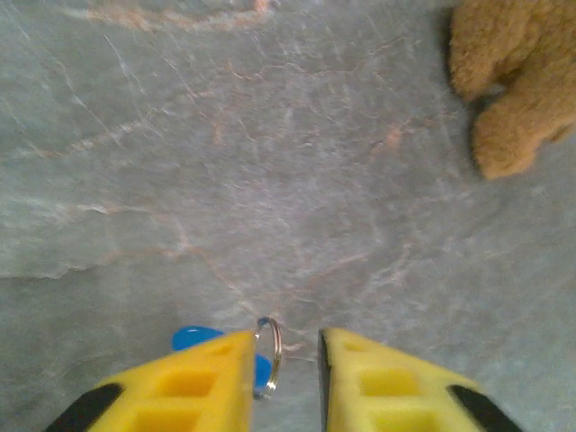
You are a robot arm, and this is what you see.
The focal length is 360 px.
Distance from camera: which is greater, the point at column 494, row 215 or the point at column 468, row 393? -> Of the point at column 494, row 215 and the point at column 468, row 393, the camera is farther from the point at column 494, row 215.
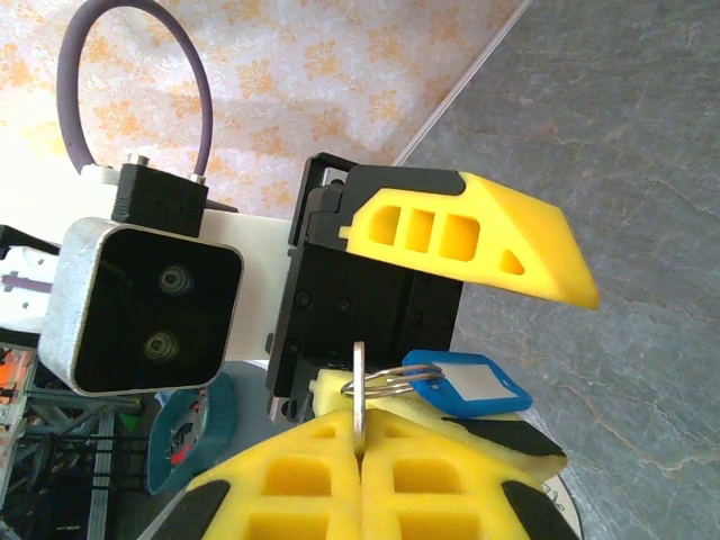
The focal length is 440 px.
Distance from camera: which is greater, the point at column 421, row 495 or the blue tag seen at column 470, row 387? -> Of the point at column 421, row 495 and the blue tag seen at column 470, row 387, the camera is farther from the blue tag seen at column 470, row 387.
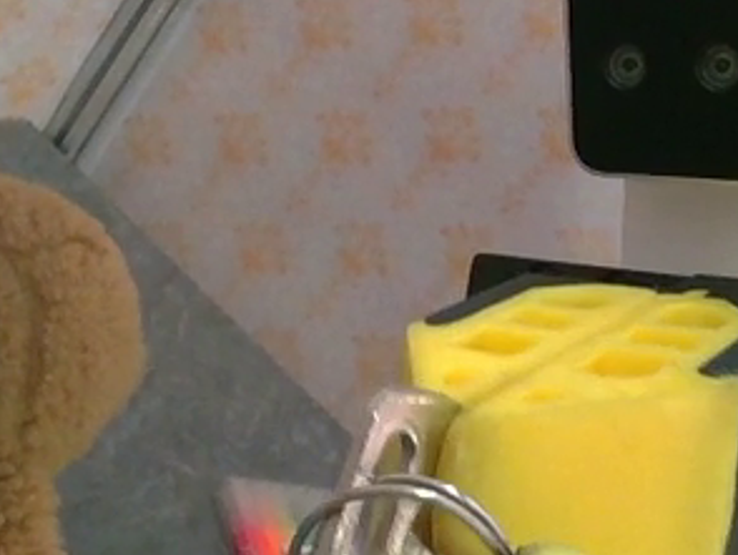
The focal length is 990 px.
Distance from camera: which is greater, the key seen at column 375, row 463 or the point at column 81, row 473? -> Of the key seen at column 375, row 463 and the point at column 81, row 473, the camera is farther from the point at column 81, row 473.
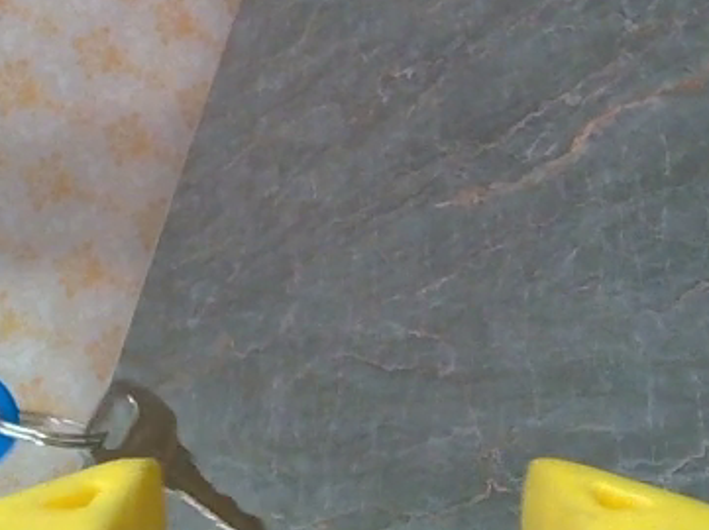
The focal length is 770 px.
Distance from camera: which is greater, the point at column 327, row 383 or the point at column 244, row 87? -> Of the point at column 327, row 383 and the point at column 244, row 87, the camera is farther from the point at column 244, row 87.
